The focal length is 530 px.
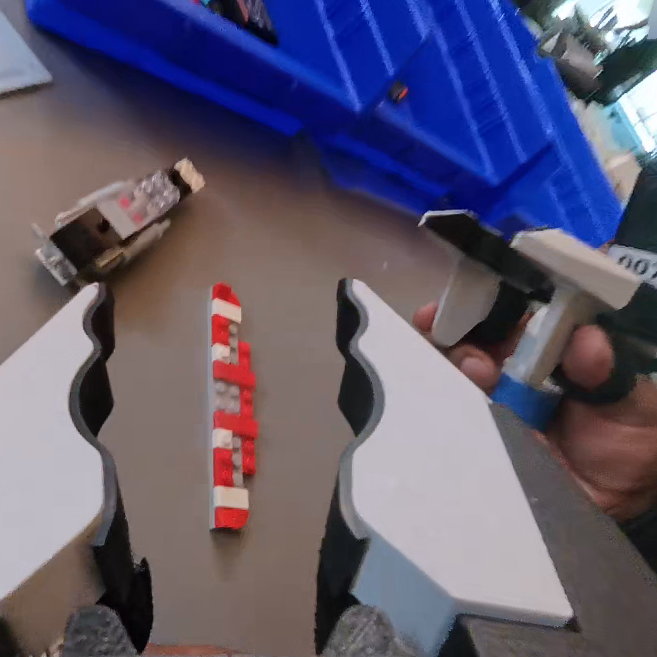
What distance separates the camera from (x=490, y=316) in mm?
296

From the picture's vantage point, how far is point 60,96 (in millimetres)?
229

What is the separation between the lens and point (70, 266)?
0.180 m

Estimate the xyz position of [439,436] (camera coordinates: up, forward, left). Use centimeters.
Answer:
(-1.7, 8.9, -1.7)

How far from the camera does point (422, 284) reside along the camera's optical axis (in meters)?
0.452

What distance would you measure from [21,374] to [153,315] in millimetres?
136

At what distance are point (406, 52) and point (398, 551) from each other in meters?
0.331

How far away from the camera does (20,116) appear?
0.207 meters

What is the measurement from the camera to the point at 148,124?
26.8 cm

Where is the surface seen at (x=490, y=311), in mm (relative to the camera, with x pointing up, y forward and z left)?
(8, 296, -80)

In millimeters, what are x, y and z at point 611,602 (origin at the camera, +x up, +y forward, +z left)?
(-32, 69, -32)

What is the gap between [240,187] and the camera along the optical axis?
310 millimetres

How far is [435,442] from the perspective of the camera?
0.088 meters

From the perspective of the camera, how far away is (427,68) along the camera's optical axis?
0.565 m
